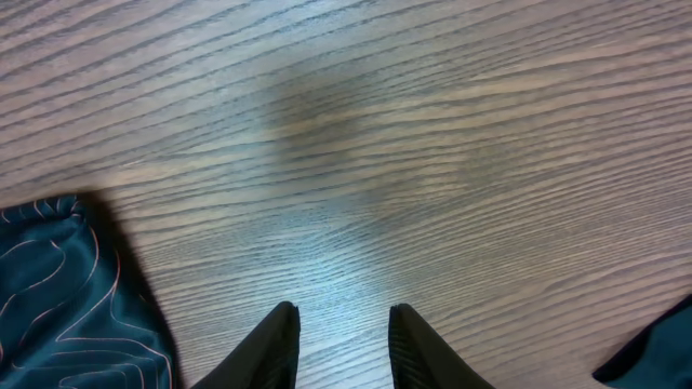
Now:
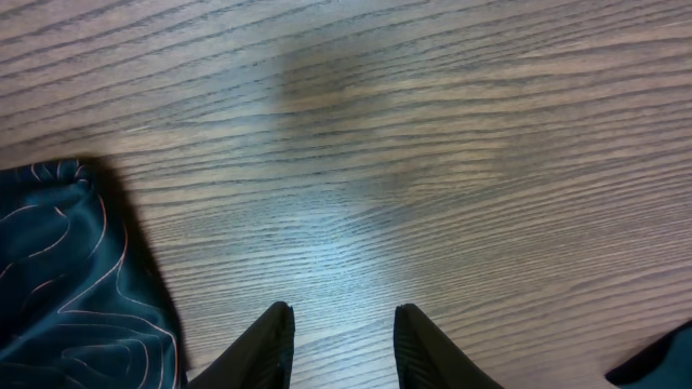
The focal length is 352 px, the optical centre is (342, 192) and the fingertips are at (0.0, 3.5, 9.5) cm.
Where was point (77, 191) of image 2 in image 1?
[71, 225]
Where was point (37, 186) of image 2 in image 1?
[35, 222]
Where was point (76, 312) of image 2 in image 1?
[73, 340]
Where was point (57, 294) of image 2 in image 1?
[55, 323]
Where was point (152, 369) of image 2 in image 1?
out of view
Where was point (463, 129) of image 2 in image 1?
[426, 146]
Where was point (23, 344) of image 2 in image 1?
[24, 375]
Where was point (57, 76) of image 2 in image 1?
[61, 120]
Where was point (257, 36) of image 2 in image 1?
[237, 75]
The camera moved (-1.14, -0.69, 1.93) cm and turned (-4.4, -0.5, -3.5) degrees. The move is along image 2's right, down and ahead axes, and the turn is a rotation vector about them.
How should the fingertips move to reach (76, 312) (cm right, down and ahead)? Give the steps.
Same point in image 1: (73, 340)
Lens distortion: small
With the camera's turn undone = (73, 340) rotated by (4.4, 0.5, 3.5) degrees = (77, 292)
Shift in y = 292 - 312 = -20 px
Pixels from centre = 292 - 192 = 100 px
Depth = (focal length × move down - pixels from centre × move ahead) / shift = (352 × (-0.69) - 100 × 1.93) / (-20) = (-242.88 - 193) / (-20) = -435.88 / (-20) = 21.8 cm
Right of the camera ≈ -16.7 cm
Down from the camera ≈ 7.5 cm
From the fingertips = (right, down, depth) - fingertips = (-16.7, 7.5, 21.8) - (0.0, 3.5, 9.5) = (-16.7, 4.0, 12.3) cm
Is that point where the fingertips would close? no
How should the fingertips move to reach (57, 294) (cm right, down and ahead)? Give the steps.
Same point in image 1: (55, 323)
Lens distortion: small
With the camera's turn undone = (55, 323) rotated by (4.4, 0.5, 3.5) degrees = (60, 275)
Shift in y = 275 - 294 = -19 px
Pixels from centre = 275 - 192 = 83 px
Depth = (focal length × move down - pixels from centre × move ahead) / shift = (352 × (-0.69) - 83 × 1.93) / (-19) = (-242.88 - 160.19) / (-19) = -403.07 / (-19) = 21.2 cm
Right of the camera ≈ -17.4 cm
Down from the camera ≈ 6.2 cm
From the fingertips = (right, down, depth) - fingertips = (-17.4, 6.2, 21.2) - (0.0, 3.5, 9.5) = (-17.4, 2.7, 11.7) cm
Is that point where the fingertips would close? no
